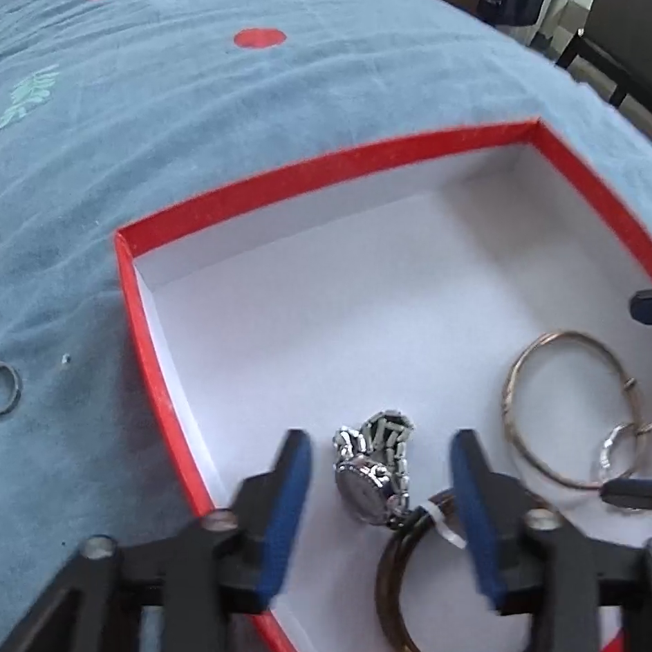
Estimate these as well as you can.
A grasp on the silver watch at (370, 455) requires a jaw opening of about 2.3 centimeters.
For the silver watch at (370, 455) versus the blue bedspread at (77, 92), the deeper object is the blue bedspread.
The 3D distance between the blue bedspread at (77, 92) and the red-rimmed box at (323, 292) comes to 26.1 centimeters.
